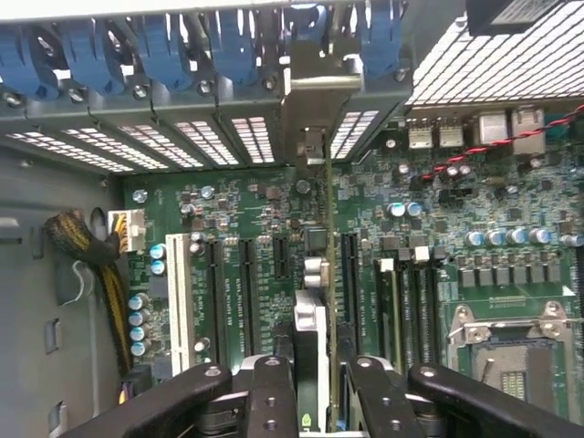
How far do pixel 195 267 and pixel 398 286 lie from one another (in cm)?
12.4

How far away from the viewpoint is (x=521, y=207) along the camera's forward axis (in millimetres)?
221

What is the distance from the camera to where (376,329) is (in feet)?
0.72

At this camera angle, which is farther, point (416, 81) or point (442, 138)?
point (442, 138)

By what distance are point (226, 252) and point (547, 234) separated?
194mm

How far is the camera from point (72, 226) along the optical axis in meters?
0.15

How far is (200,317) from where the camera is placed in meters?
0.22

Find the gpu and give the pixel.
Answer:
(310, 319)

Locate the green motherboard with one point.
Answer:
(229, 205)

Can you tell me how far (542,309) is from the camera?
0.22 meters

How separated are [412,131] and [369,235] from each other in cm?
6.6

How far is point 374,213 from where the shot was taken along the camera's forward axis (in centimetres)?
22.2

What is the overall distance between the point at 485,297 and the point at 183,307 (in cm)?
18.3

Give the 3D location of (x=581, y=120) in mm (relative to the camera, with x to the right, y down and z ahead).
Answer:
(175, -62, 214)

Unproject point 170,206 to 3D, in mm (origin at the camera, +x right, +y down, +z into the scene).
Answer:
(-75, -10, 223)

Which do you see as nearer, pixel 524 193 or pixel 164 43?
pixel 164 43

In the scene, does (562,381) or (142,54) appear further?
(562,381)

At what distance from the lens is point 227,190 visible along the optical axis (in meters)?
0.22

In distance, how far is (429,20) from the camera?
107 mm
